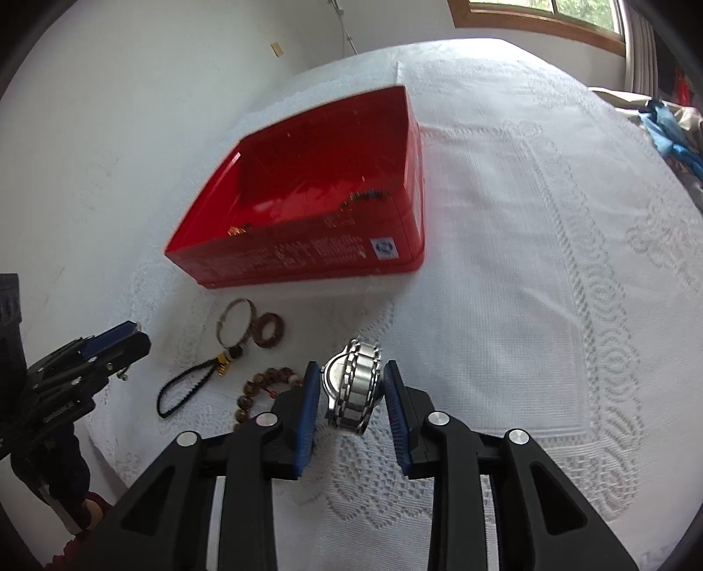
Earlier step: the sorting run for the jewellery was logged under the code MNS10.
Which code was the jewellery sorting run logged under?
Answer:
MNS10
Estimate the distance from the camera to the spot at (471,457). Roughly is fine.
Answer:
58mm
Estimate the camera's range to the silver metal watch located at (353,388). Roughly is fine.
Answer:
110mm
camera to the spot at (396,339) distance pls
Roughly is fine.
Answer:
174mm
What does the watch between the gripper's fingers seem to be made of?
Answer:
Shiny metal
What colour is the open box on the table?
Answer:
The open box is red.
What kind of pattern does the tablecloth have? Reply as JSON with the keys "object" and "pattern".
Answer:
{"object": "tablecloth", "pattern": "lace-like"}
